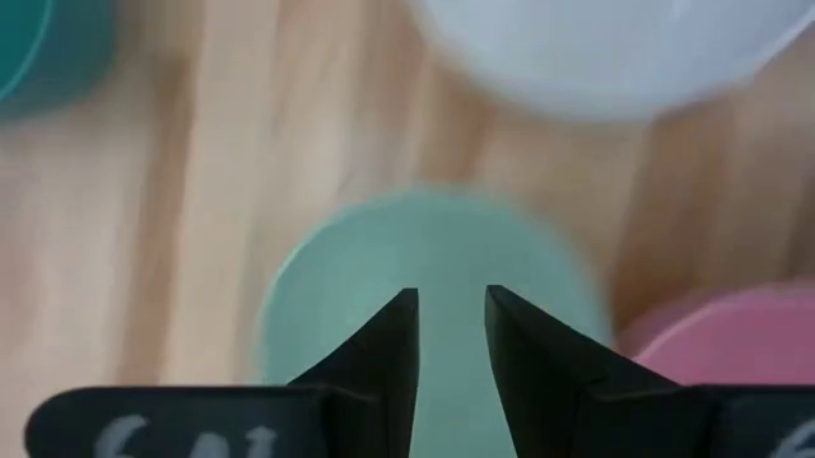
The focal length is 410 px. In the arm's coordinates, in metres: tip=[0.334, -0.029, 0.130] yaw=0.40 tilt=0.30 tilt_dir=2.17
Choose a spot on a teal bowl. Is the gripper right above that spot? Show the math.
Teal bowl: pixel (446, 242)
Where the gripper would land: (444, 262)
Error right in the image ≈ 0.001 m
Error up in the image ≈ 0.010 m
Image right, in the arm's axes = (cos(yaw), sin(yaw)) = (cos(0.40), sin(0.40)) = (0.921, 0.389)
Image up, in the arm's axes = (-sin(yaw), cos(yaw)) = (-0.389, 0.921)
Move = error right × image right + error up × image up = 0.001 × (0.921, 0.389) + 0.010 × (-0.389, 0.921) = (-0.003, 0.010) m
Goal = tip + move = (0.334, -0.029) + (-0.003, 0.010) = (0.331, -0.019) m
Distance to move = √((-0.003)² + 0.010²) = 0.010 m
Lined up (within 0.02 m)? 0.010 < 0.02, so yes
